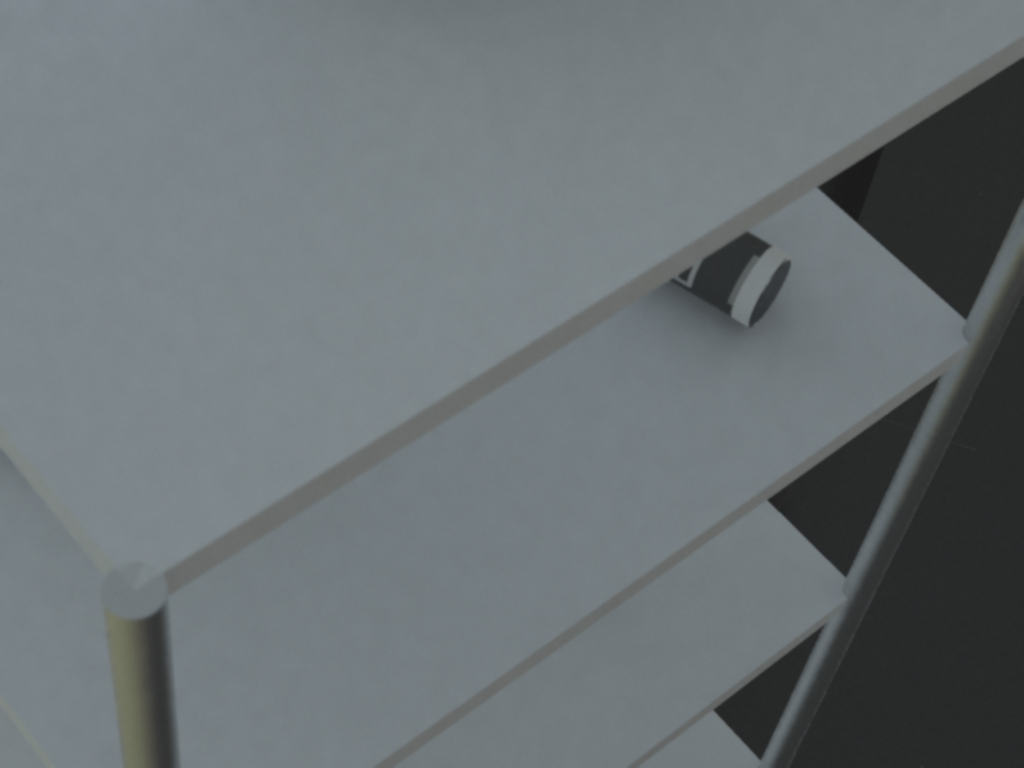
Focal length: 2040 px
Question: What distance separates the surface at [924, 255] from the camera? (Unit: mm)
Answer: about 1358 mm

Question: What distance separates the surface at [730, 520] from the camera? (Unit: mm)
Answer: about 616 mm

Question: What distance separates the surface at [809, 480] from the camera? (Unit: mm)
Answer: about 1244 mm

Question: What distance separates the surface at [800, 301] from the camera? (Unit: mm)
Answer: about 661 mm

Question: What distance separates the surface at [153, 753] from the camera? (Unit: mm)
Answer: about 431 mm

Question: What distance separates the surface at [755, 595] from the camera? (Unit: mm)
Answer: about 790 mm

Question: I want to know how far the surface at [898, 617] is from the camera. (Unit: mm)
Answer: about 1194 mm

